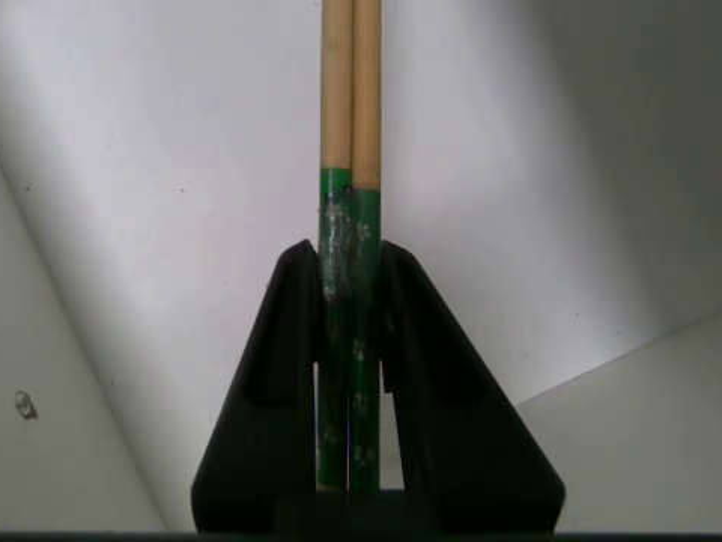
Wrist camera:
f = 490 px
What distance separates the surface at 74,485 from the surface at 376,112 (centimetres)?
17.5 cm
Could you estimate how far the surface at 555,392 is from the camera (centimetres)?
Roughly 23.6 cm from the viewpoint.
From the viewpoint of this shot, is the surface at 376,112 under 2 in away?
No.
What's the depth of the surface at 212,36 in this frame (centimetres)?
Estimated at 21.6 cm.
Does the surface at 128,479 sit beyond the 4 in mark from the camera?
Yes.
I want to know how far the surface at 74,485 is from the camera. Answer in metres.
Roughly 0.174 m.
